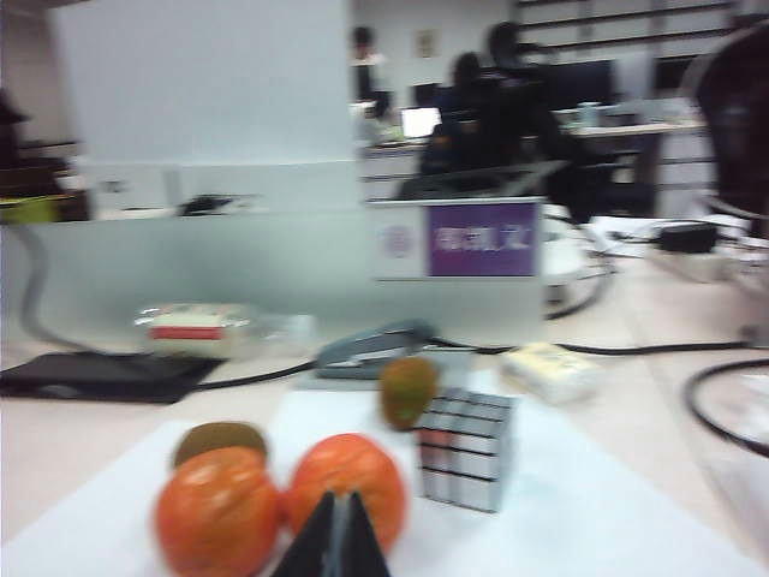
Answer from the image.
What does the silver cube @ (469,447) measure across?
around 73 mm
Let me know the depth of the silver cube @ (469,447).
around 364 mm
